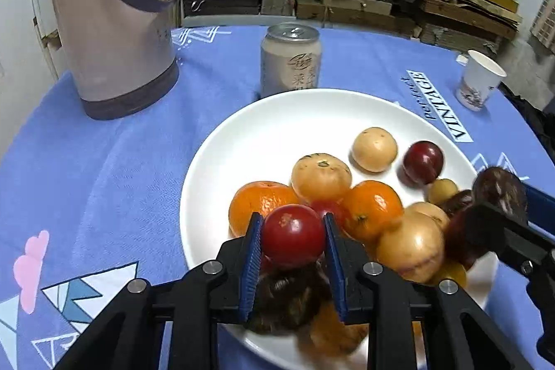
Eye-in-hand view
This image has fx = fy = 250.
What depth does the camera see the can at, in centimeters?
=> 22.7 cm
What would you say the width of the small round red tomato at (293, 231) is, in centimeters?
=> 2.7 cm
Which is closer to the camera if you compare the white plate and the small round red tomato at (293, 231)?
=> the small round red tomato
